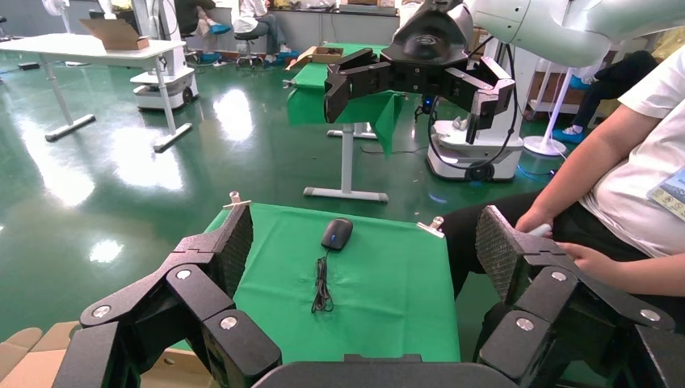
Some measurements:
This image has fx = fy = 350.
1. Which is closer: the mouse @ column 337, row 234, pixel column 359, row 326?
pixel column 359, row 326
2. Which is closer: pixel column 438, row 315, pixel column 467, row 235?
pixel column 438, row 315
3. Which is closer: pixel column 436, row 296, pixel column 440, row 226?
pixel column 436, row 296
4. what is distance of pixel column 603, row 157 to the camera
about 72.3 centimeters
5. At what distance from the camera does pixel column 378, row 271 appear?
about 83.9 centimeters
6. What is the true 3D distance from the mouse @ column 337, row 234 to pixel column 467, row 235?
about 33.7 centimeters
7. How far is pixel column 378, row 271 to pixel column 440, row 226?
about 25.5 centimeters
